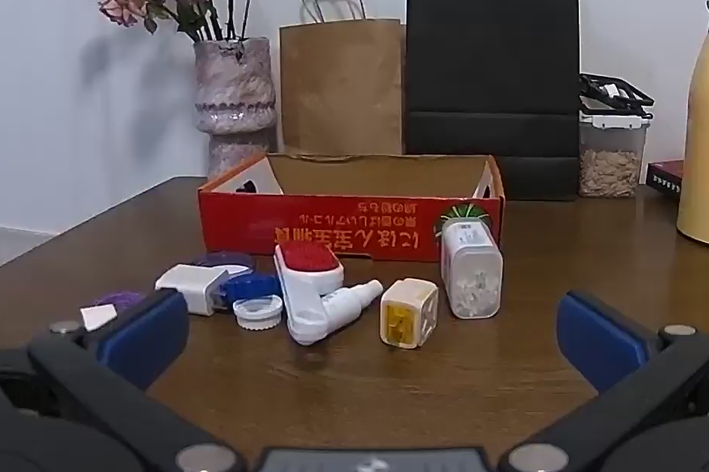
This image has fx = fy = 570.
Question: If the picture were flipped upside down, would the white bottle @ 472,264 be below the flower vase?
Answer: no

Question: Were the photo reflected across its horizontal midline, where would the flower vase end up, right or left?
Answer: left

Question: If a second camera were placed far out along the first camera's view direction, facing back at it, which object would it see as closer, the flower vase or the white bottle @ 472,264?
Answer: the flower vase

Question: To grab the flower vase from the side while staying clear of the white bottle @ 472,264, approach from its left or right side, camera's view?
Answer: left

Question: Working up from the photo's lower edge, would the white bottle @ 472,264 be met later than the flower vase?
Answer: no

